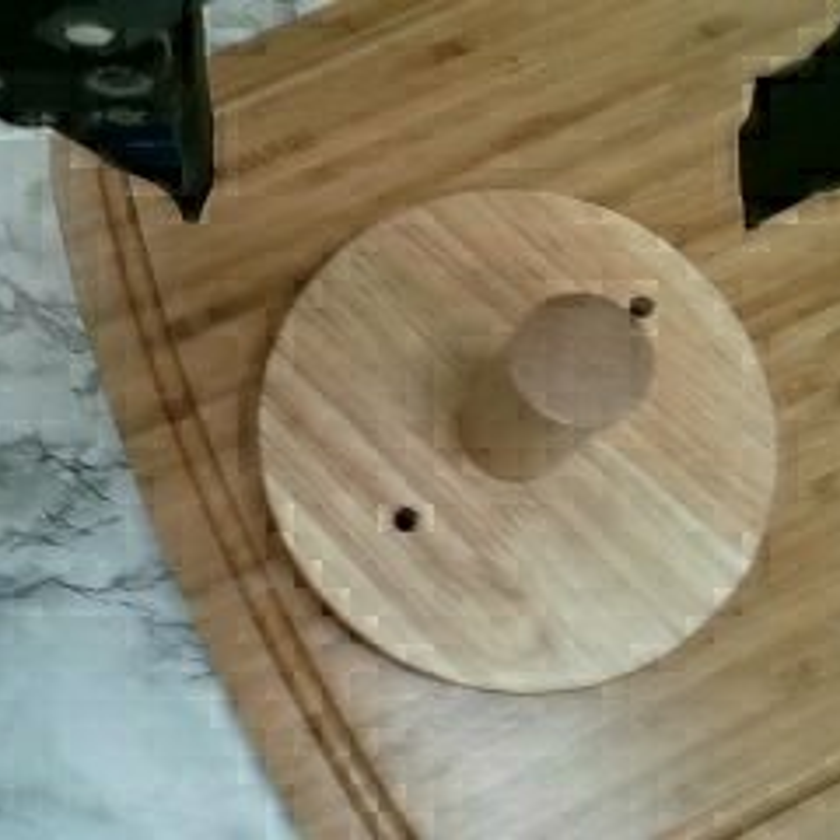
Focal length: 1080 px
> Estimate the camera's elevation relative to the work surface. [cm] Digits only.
33.3
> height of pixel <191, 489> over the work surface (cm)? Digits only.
1.9
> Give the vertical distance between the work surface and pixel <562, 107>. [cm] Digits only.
1.7
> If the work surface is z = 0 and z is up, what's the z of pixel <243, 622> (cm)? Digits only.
1.7
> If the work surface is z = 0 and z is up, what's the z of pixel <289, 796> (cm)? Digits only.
1.6
